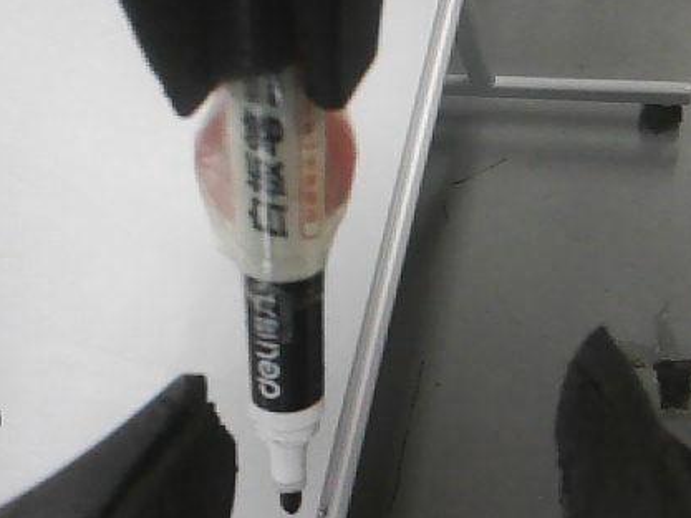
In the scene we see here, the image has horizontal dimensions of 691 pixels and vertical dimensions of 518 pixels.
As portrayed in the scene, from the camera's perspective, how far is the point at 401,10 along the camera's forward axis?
0.484 meters

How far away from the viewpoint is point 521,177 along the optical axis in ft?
3.910

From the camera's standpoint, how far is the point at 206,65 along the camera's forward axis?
11.7 centimetres

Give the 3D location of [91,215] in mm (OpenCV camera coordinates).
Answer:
(-111, -19, 364)

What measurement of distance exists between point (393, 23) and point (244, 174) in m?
0.377

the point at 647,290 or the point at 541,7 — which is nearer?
the point at 647,290

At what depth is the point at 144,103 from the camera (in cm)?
37.9

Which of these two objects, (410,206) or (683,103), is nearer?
(410,206)

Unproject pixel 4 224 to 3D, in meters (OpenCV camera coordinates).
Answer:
(-0.141, -0.015, 0.349)

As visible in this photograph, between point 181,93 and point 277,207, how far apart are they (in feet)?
0.072

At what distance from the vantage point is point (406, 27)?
1.590 ft

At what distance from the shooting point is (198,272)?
38.7 cm

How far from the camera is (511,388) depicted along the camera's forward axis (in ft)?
3.504

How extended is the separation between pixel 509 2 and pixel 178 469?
52.61 inches

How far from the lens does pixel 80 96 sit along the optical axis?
36.6 centimetres

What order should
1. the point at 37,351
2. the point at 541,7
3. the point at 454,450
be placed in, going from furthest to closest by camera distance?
1. the point at 541,7
2. the point at 454,450
3. the point at 37,351

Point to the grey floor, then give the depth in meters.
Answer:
(607, 219), 1.123 meters
